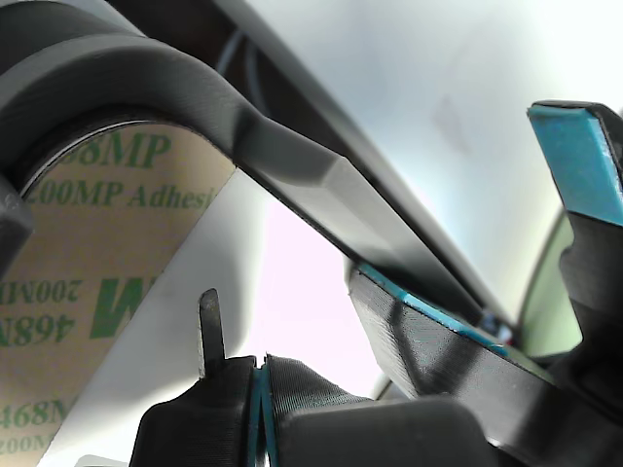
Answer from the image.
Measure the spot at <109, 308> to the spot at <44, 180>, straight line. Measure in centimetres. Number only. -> 2.8
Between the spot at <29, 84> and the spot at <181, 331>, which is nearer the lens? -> spot at <29, 84>
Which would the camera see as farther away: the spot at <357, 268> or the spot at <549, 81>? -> spot at <549, 81>
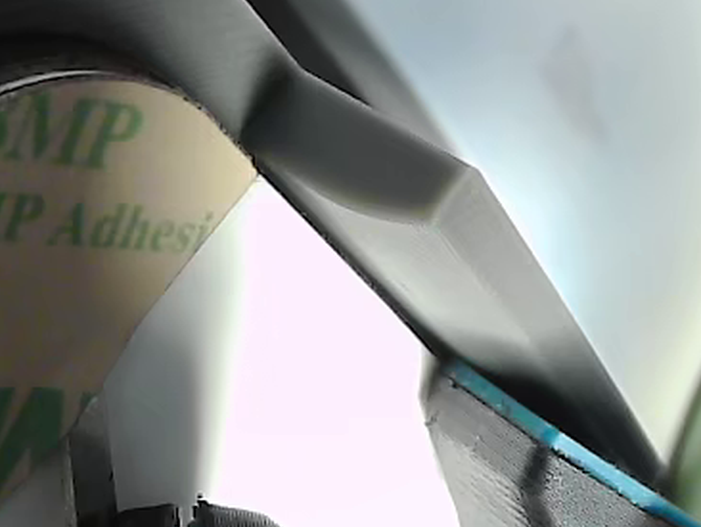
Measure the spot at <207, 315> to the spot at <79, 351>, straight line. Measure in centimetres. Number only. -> 1.5
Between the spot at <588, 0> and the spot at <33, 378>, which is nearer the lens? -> spot at <33, 378>
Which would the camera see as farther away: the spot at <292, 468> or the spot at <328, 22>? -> spot at <328, 22>
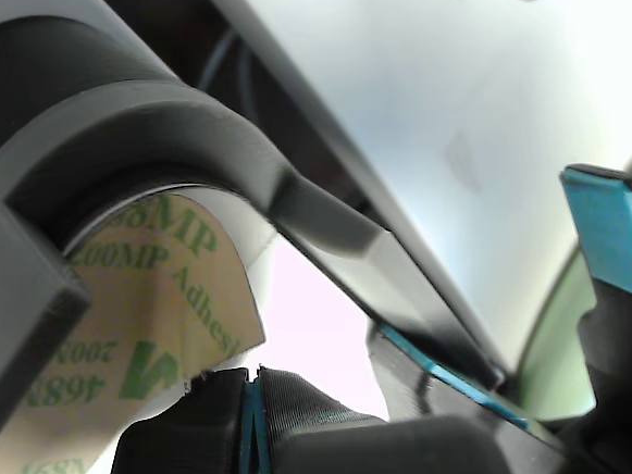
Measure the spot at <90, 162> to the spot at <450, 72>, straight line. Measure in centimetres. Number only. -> 23.9
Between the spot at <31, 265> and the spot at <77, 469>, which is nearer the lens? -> spot at <31, 265>
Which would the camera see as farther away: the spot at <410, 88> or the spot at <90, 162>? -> spot at <410, 88>
